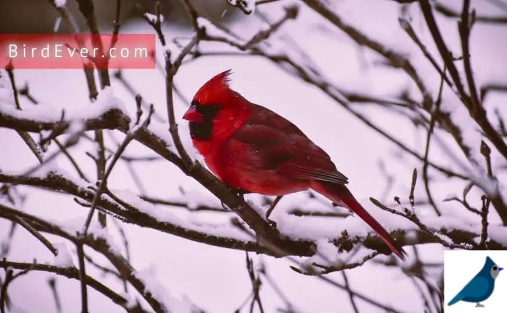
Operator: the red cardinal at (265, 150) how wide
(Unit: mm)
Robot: 65 mm
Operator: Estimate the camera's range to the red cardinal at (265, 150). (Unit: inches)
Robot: 26.6 in
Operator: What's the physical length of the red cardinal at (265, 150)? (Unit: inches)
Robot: 8.1 in
